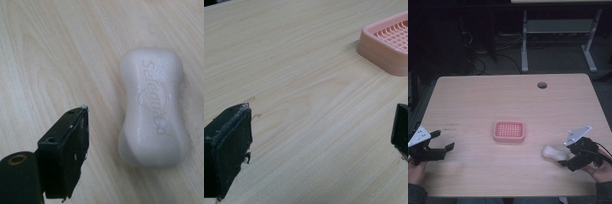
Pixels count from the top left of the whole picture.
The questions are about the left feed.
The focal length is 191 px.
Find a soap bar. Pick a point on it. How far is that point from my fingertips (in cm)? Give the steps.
Where the fingertips would meet: at (144, 119), depth ≈ 11.2 cm
Soap bar: at (152, 107), depth ≈ 13.2 cm
Forward = object depth - fingertip depth = 13.2 - 11.2 = 2.0 cm
Right of the fingertips ≈ 0.8 cm
Down from the fingertips ≈ -0.7 cm
Straight-line distance = √(forward² + right² + down²) = √(2.0² + 0.8² + (-0.7)²) = 2.3 cm
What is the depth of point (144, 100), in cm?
13.4
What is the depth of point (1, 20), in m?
0.175
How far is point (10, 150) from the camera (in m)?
0.150
